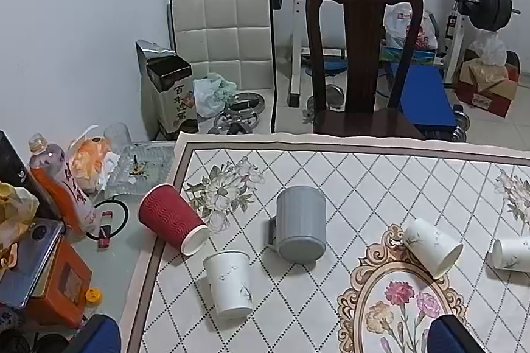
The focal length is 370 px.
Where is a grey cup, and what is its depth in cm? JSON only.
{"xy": [297, 230], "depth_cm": 57.1}
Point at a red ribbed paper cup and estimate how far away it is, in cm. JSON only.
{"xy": [165, 213], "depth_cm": 60.9}
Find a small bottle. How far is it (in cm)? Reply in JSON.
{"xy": [47, 164], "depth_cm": 54.2}
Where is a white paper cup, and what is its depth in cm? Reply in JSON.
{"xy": [524, 255], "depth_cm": 53.7}
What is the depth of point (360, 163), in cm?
76.4
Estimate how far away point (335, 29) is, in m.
2.29
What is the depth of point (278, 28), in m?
2.23
